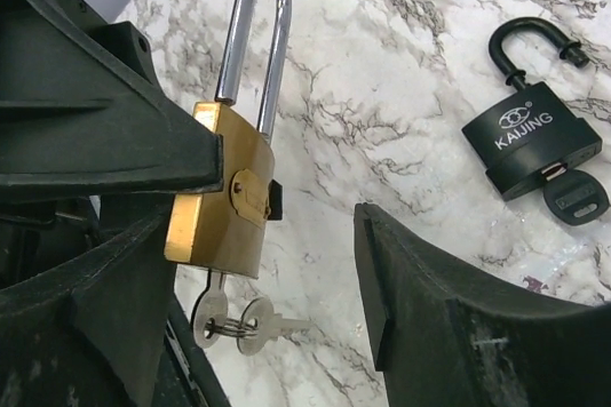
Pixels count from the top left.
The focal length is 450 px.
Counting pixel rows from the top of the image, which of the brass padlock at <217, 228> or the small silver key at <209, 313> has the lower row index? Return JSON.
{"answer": "the brass padlock"}

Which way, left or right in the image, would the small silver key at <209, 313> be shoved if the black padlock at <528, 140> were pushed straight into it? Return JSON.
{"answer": "left"}

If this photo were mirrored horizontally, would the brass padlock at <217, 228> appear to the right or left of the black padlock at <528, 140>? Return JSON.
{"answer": "right"}

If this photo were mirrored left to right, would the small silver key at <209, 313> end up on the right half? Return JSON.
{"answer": "yes"}

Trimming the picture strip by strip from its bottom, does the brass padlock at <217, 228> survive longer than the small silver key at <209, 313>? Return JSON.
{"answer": "yes"}

